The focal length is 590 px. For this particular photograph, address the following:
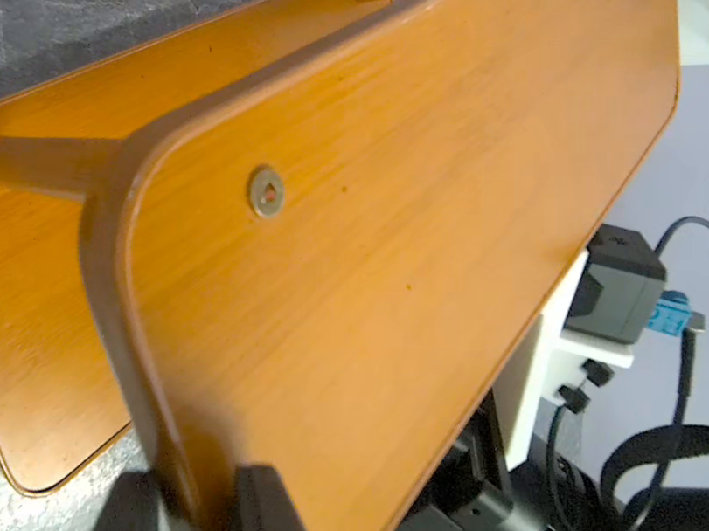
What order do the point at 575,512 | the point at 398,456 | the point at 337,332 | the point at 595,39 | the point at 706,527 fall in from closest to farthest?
the point at 337,332, the point at 398,456, the point at 595,39, the point at 706,527, the point at 575,512

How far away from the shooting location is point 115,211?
0.242ft

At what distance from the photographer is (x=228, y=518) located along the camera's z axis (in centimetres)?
9.4

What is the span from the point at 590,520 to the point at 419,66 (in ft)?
0.673

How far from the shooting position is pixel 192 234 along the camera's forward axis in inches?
3.27

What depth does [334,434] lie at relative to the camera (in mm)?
117

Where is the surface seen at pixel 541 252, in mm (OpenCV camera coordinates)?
(50, -5, 194)

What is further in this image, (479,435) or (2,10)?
(479,435)

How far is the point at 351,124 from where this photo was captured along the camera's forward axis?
0.111 m

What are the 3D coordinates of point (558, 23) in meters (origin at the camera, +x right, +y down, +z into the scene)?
(0.057, -0.067, 0.187)

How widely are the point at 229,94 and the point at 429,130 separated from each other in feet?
0.192

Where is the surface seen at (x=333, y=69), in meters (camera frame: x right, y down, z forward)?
(-0.004, -0.033, 0.105)

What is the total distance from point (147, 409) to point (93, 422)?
0.162 meters

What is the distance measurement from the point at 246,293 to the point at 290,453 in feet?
0.094

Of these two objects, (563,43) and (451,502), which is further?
(451,502)

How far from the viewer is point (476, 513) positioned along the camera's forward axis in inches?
9.66

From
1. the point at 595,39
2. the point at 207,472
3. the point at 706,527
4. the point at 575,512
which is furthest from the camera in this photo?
the point at 575,512

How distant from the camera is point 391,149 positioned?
12.4 cm

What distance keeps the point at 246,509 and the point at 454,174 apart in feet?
0.288

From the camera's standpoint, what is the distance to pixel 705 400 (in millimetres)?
753

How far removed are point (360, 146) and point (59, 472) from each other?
17.7 centimetres

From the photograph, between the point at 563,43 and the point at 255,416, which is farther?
the point at 563,43

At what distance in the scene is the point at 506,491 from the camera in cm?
24.8
